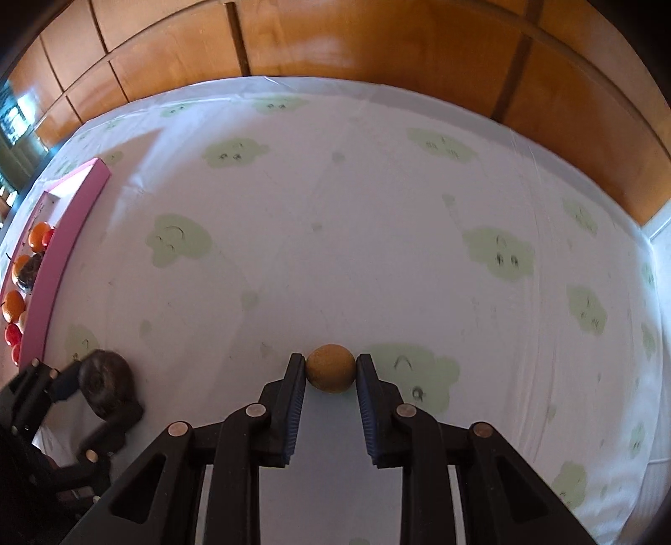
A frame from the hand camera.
The estimated distance from the surface at 488,195 to the surface at 407,223 is 9 cm.
The estimated distance from the surface at 404,318 to the surface at 291,250 is 8 cm.
The estimated distance from the surface at 430,172 to the surface at 376,260 is 10 cm.
Depth-wise, of the surface at 291,250 and the surface at 430,172, the nearer is the surface at 291,250.
The distance between the lens and the surface at 407,223 is 16 cm.
The surface at 488,195 and the surface at 431,352 differ in depth, and the closer of them is the surface at 431,352.
